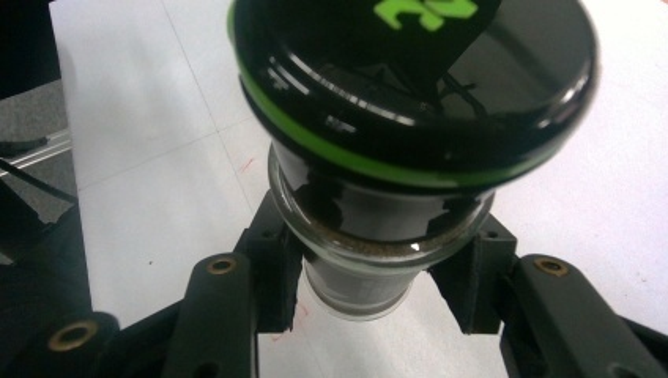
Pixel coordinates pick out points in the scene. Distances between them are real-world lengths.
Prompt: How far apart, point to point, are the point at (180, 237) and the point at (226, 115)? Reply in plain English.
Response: The real-world distance between the point at (180, 237) and the point at (226, 115) is approximately 10.1 cm.

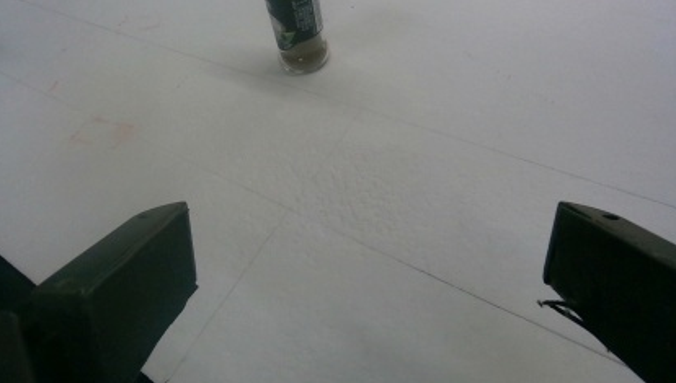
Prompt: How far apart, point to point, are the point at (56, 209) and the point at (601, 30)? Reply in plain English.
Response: The real-world distance between the point at (56, 209) and the point at (601, 30) is approximately 41.3 cm.

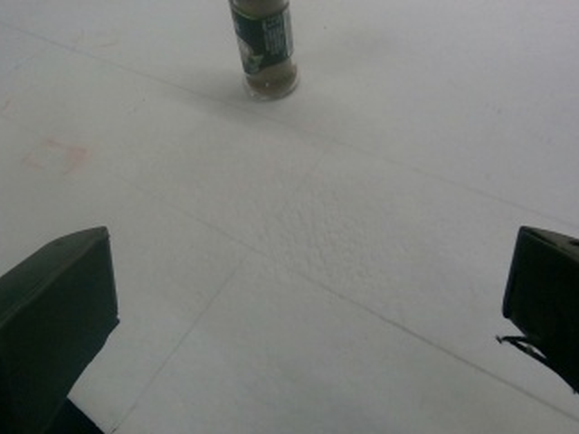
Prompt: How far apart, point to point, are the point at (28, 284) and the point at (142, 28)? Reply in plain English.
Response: The real-world distance between the point at (28, 284) and the point at (142, 28) is approximately 37.1 cm.

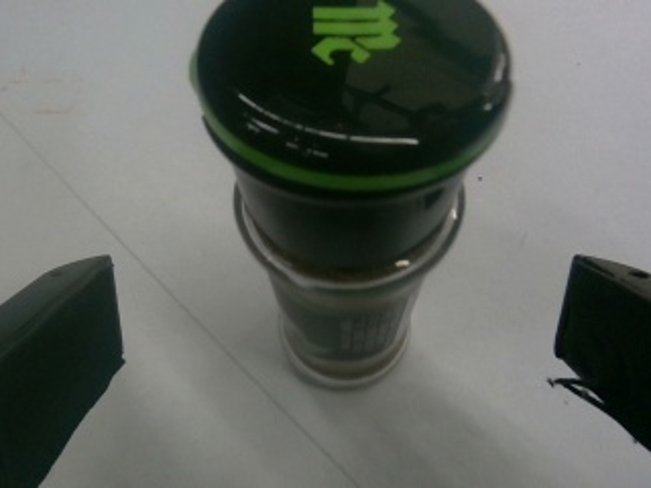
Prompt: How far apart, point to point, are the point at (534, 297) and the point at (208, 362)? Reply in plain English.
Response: The real-world distance between the point at (534, 297) and the point at (208, 362) is approximately 11.2 cm.

